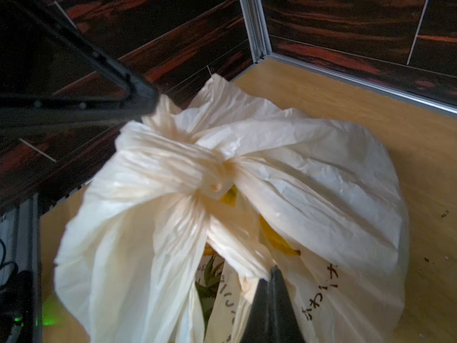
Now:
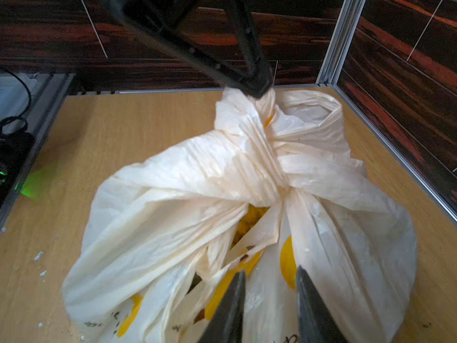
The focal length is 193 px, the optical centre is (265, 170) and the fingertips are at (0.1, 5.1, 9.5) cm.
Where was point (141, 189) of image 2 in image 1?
[85, 256]
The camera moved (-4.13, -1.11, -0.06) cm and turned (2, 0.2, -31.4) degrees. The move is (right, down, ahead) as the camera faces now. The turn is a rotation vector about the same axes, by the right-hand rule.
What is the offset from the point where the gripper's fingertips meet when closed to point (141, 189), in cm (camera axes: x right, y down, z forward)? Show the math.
In image 1: (85, 256)
Lens distortion: small
With the camera's turn undone = (85, 256) rotated by (-2, -0.2, 31.4) degrees = (62, 156)
Shift in x = 62 - 141 = -79 px
Pixels from centre = 62 - 265 = -203 px
Depth = (focal length × move right - pixels from centre × move ahead) / shift = (193 × (-4.13) - (-203) × (-0.06)) / (-79) = (-797.09 - 12.18) / (-79) = -809.27 / (-79) = 10.2 cm
Right of the camera = (x - centre x) × depth / focal length = (141 - 265) × 10.2 / 193 = -6.6 cm
Down from the camera = (y - centre y) × depth / focal length = (189 - 170) × 10.2 / 193 = 1.0 cm
Offset = (right, down, depth) - fingertips = (-6.6, 1.0, 10.2) - (0.1, 5.1, 9.5) = (-6.7, -4.1, 0.7) cm
Is that point where the fingertips would close? no
